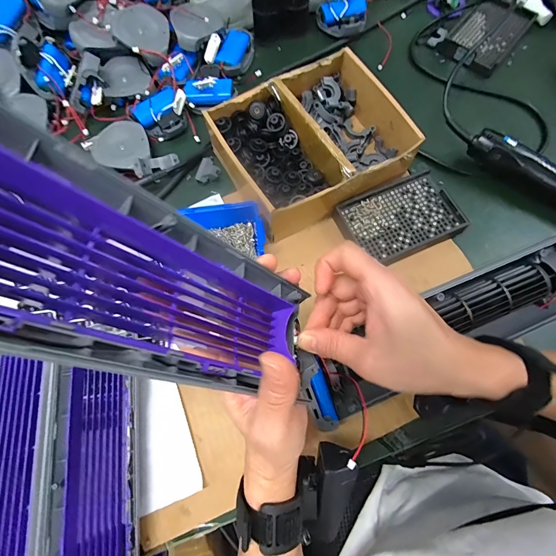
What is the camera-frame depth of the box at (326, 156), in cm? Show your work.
Opposite edges: (235, 188), (395, 99)
True size across the line of sight ≈ 22.6 cm
Size in pixels = √((395 − 235)² + (188 − 99)²) = 183 px
Focal length ≈ 330 px
Distance = focal length × true size ÷ size in pixels = 330 × 22.6 ÷ 183 = 40.8 cm
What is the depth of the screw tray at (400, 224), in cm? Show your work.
Opposite edges: (344, 237), (447, 193)
True size across the line of sight ≈ 13.7 cm
Size in pixels = √((447 − 344)² + (237 − 193)²) = 112 px
Distance = focal length × true size ÷ size in pixels = 330 × 13.7 ÷ 112 = 40.4 cm
